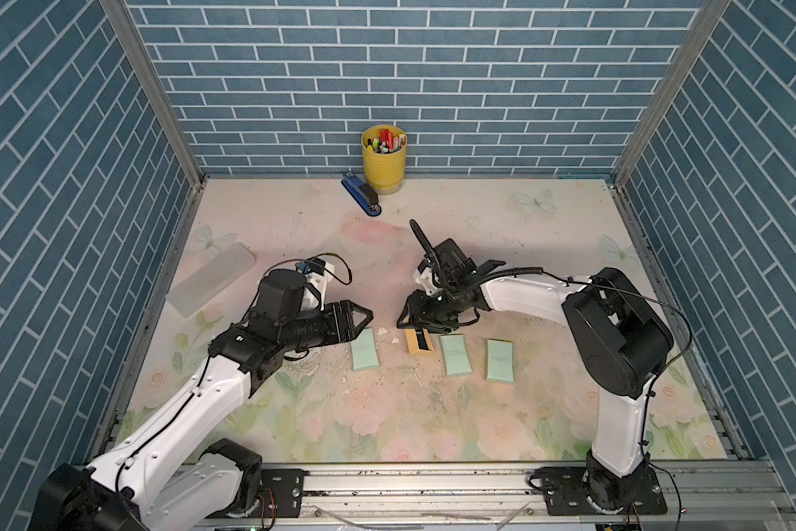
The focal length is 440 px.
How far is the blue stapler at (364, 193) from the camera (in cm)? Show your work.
Opposite edges: (347, 171), (380, 215)
Physical span: about 15.3 cm
Span in pixels = sqrt((380 - 347)^2 + (215 - 171)^2) = 55 px
Depth = focal length * physical span / span in pixels = 440 * 15.3 / 55 = 122.4 cm
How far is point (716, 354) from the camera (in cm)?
91.8
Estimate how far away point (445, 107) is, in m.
1.102
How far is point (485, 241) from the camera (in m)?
1.103
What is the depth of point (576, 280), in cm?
57.9
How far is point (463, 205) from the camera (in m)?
1.177
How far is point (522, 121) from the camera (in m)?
1.135
